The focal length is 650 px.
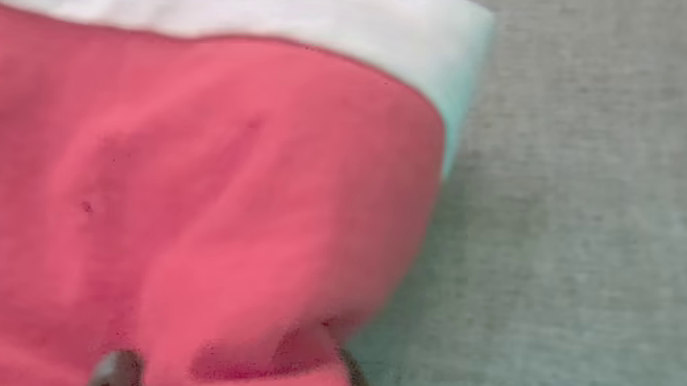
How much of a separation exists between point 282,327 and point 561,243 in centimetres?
5.5

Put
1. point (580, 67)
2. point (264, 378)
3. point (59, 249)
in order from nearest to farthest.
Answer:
point (264, 378) < point (59, 249) < point (580, 67)

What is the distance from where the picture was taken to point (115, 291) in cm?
9.7

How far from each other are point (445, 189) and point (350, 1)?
0.036m

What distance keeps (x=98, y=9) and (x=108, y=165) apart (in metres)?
0.032

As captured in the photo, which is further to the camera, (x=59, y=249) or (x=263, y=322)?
(x=59, y=249)

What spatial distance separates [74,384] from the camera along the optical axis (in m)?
0.090

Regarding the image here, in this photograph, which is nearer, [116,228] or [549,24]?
[116,228]

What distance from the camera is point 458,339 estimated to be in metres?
0.102

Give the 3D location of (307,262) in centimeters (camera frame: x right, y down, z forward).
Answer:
(-0.4, 0.9, 8.4)

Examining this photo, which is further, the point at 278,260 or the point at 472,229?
the point at 472,229

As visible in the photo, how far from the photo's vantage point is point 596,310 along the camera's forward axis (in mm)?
104

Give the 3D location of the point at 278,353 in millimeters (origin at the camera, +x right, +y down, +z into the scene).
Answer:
(-8, 20, 81)

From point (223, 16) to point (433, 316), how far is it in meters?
0.060

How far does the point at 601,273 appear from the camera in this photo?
0.356 ft

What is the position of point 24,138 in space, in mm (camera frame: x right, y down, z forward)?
(-54, -10, 107)

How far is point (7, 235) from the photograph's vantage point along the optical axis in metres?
0.099

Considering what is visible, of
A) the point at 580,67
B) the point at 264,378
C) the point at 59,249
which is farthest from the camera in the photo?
the point at 580,67

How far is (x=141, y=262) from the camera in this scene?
0.098m

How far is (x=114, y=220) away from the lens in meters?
0.100

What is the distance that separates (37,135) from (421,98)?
6.3cm

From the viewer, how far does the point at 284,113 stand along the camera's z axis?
9.6cm

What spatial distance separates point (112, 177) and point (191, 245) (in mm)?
21
